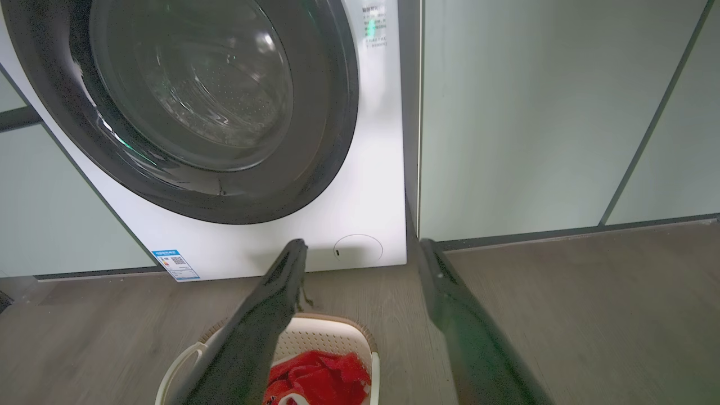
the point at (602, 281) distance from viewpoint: 0.591 metres
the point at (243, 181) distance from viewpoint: 0.485 metres
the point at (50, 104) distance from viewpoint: 0.394 metres
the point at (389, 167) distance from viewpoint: 0.501 metres
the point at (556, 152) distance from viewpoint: 0.507 metres
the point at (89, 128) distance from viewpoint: 0.426 metres
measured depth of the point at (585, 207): 0.587 metres
